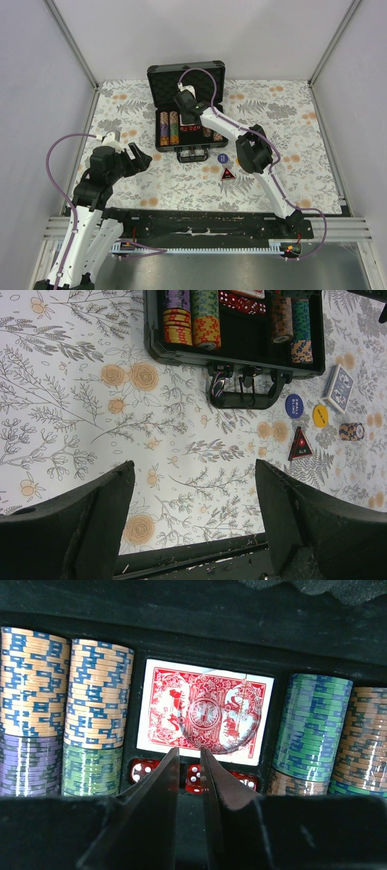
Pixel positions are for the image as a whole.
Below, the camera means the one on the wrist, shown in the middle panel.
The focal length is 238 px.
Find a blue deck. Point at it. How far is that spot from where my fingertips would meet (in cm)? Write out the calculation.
Where the fingertips would meet: pixel (193, 466), depth ≈ 14.9 cm
Blue deck: pixel (338, 388), depth ≈ 50.3 cm
Ahead = object depth - fingertip depth = 50.3 - 14.9 = 35.4 cm
Right of the fingertips ≈ 30.6 cm
Down from the fingertips ≈ -12.2 cm
Total distance = sqrt(ahead^2 + right^2 + down^2) = sqrt(35.4^2 + 30.6^2 + (-12.2)^2) = 48.4 cm
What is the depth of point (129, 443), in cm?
30.6
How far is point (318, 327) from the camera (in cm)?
42.5
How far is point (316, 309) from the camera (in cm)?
42.6
